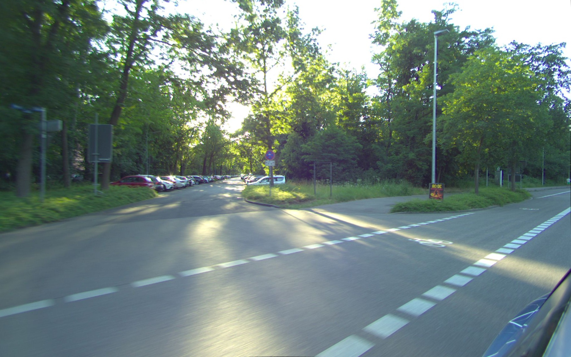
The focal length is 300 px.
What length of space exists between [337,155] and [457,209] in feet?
54.8

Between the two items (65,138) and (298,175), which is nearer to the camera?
(65,138)

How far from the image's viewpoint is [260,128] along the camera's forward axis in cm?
2342

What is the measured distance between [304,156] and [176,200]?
1682cm

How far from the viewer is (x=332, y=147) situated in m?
29.9

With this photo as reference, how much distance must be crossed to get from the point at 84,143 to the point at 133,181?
757cm

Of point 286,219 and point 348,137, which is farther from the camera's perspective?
point 348,137

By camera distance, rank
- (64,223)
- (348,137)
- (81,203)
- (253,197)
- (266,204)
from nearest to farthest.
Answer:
(64,223) → (81,203) → (266,204) → (253,197) → (348,137)

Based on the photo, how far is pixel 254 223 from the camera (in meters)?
9.63

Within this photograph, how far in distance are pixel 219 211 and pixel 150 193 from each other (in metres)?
11.6

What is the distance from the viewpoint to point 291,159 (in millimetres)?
36964

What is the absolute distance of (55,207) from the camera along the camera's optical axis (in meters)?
11.1

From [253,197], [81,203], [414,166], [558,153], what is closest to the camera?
[81,203]

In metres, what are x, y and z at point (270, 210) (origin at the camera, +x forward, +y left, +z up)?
(13.86, 0.53, -1.60)

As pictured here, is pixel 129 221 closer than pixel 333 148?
Yes

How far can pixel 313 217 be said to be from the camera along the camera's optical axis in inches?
451

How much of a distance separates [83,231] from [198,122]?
2241 inches

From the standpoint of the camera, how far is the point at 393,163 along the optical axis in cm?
2849

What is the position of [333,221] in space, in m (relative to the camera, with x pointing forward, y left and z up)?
(10.39, -1.82, -1.57)

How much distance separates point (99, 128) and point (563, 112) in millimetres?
29544

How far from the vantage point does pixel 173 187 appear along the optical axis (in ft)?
108

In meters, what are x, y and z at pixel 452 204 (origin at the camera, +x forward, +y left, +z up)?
(13.80, -7.98, -1.30)

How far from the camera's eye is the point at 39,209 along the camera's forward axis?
405 inches
